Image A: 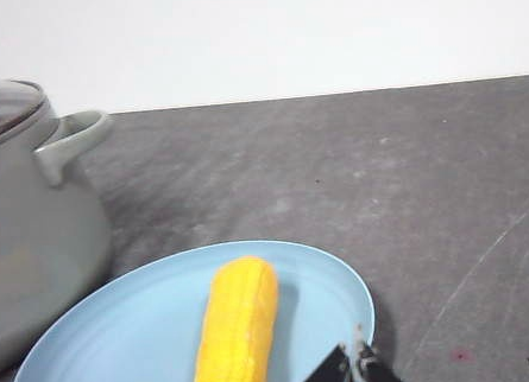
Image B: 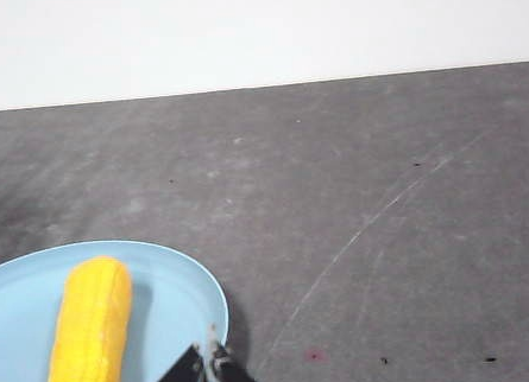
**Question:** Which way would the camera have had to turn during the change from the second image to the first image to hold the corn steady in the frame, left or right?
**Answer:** Right.

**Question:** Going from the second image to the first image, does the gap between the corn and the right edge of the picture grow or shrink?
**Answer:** Shrink.

